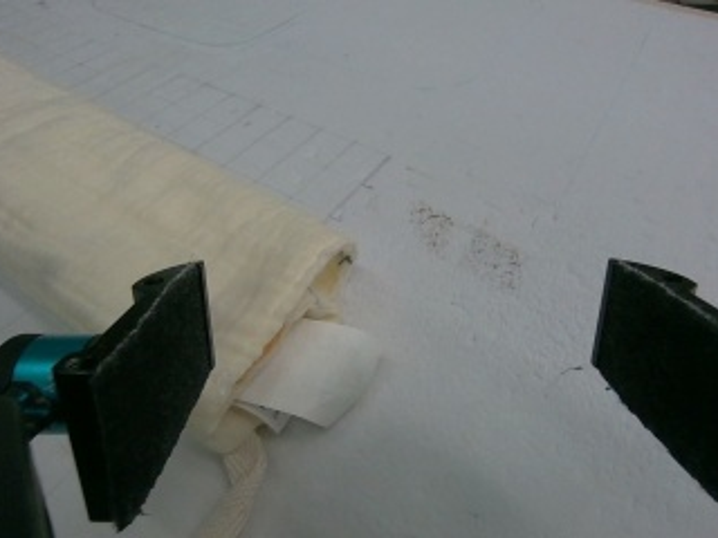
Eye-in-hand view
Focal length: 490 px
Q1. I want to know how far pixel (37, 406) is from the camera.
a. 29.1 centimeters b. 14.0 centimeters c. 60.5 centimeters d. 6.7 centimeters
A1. d.

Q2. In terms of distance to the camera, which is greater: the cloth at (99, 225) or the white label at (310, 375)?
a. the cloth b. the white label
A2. a.

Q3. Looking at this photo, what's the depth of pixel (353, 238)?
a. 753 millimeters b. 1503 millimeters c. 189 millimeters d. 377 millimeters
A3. c.

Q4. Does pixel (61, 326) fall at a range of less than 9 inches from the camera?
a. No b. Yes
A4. b.

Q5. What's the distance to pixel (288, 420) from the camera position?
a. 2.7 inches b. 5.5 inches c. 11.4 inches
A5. b.

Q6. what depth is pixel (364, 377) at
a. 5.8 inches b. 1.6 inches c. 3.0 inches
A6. a.

